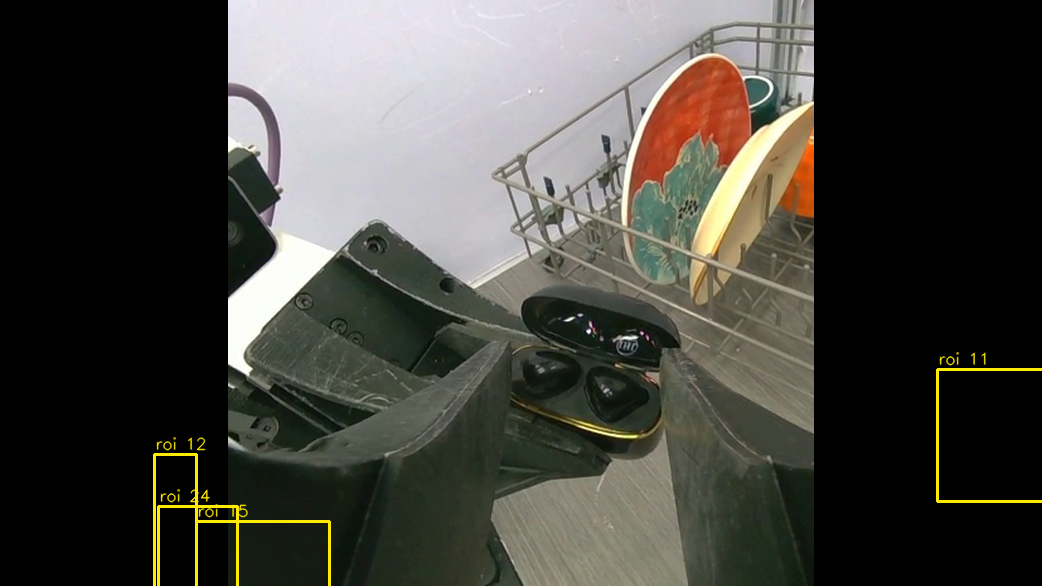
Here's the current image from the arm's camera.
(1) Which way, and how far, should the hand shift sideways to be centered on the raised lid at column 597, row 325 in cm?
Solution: Right 0.4cm.
